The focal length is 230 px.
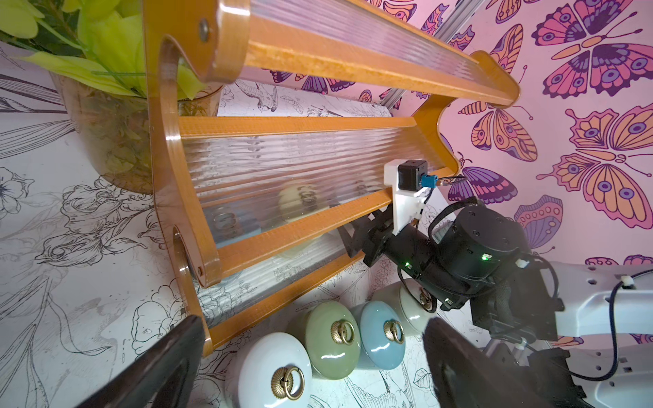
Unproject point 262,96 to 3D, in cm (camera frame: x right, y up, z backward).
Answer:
(-12.4, 22.7, -53.2)

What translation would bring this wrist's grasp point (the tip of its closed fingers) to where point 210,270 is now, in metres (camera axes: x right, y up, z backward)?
(-0.070, 0.007, -0.057)

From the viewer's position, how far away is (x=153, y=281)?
0.273 m

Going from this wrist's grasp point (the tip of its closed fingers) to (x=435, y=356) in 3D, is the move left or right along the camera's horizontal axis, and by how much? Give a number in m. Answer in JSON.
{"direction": "right", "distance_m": 0.048}

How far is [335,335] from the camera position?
26.0cm

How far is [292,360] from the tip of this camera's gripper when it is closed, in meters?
0.166

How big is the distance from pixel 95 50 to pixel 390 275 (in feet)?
1.617

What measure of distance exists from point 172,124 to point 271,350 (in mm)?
209

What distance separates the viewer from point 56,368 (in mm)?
208

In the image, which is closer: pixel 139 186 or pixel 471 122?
pixel 139 186

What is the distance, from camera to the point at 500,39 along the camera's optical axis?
1.941ft

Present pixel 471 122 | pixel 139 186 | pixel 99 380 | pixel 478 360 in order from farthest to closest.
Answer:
1. pixel 471 122
2. pixel 139 186
3. pixel 99 380
4. pixel 478 360

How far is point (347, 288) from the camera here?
0.394m

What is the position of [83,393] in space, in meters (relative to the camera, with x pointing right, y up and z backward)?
(-0.212, -0.166, -0.209)

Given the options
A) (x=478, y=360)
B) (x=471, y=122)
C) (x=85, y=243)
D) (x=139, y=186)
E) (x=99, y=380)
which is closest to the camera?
(x=478, y=360)

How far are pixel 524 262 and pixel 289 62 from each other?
0.278 metres

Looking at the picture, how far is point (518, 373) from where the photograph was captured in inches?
16.19

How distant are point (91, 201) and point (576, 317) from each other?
54.4 cm

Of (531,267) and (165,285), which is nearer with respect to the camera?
(531,267)

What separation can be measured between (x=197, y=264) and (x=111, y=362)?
17.3cm

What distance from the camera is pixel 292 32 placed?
0.097 m

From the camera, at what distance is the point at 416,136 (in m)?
0.473

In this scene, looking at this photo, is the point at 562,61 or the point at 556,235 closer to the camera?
the point at 562,61

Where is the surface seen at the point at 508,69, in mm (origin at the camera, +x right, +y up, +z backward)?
(498, 316, -588)

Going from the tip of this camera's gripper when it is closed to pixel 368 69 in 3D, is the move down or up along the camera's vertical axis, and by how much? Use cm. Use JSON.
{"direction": "up", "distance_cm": 11.4}

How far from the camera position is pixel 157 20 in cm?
11.5

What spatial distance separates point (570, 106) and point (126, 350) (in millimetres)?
887
